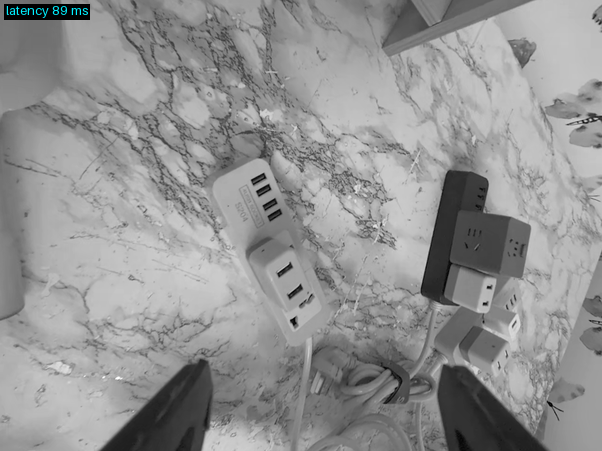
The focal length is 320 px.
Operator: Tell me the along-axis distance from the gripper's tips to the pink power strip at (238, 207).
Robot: ~15.7 cm.
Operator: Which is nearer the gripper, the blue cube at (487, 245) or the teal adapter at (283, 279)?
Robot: The teal adapter.
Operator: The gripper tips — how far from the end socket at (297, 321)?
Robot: ~19.9 cm.
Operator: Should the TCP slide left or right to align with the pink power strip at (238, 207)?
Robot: Left.
